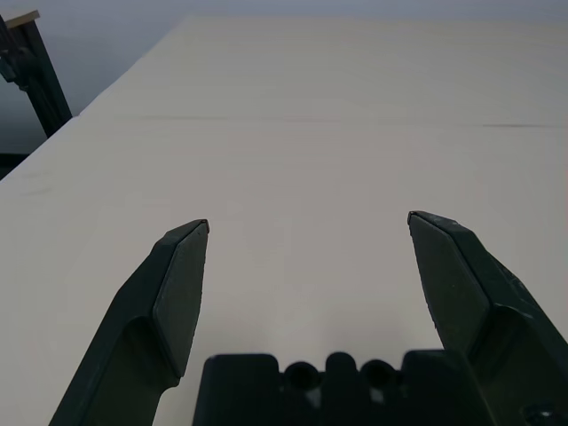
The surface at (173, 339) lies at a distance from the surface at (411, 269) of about 20.3 cm.
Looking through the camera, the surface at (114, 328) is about 7.3 cm away.
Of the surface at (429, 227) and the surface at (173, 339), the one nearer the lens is the surface at (173, 339).
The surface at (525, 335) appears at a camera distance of 6.9 cm.
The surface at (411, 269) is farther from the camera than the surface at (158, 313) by 17.2 cm.
